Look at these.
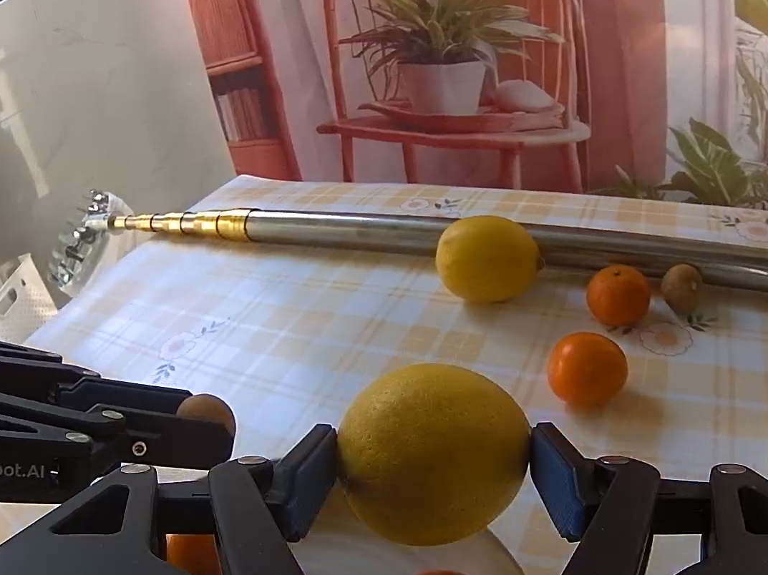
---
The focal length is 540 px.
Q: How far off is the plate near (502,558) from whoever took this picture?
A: 17.3cm
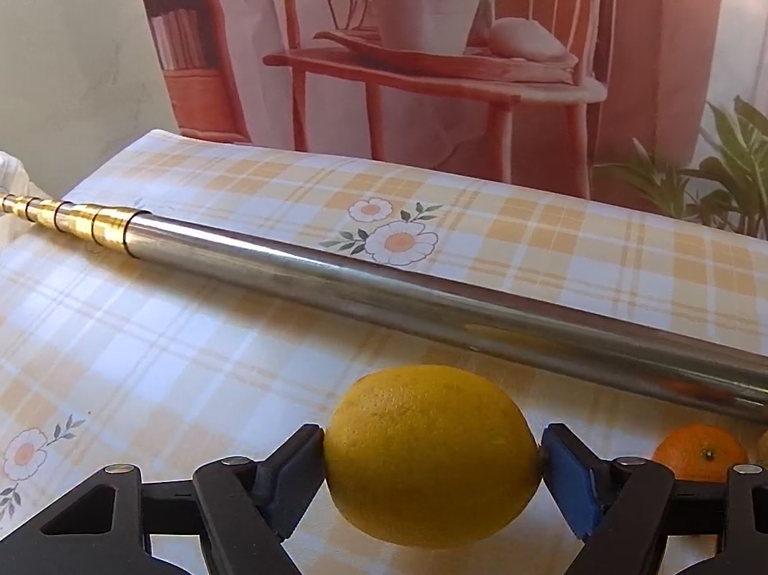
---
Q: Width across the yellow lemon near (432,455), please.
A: 5.2cm
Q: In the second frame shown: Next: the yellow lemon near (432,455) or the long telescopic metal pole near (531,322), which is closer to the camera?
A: the yellow lemon
